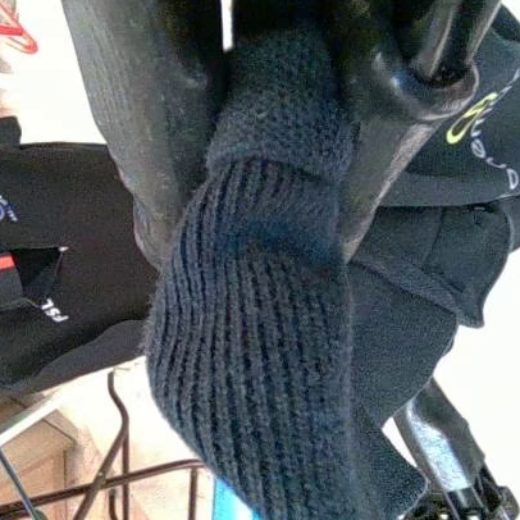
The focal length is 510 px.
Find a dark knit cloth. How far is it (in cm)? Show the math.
Position in the image: (250, 325)
Endpoints: (147, 351), (351, 309)
Size in the image = sqrt((351 - 147)^2 + (351 - 309)^2) = 208 px
Real size ≈ 2.4 cm
Distance = focal length * real size / size in the image = 510 * 2.4 / 208 = 5.9 cm
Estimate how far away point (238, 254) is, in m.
0.055
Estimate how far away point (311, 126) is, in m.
0.056
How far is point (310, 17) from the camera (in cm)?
5.8
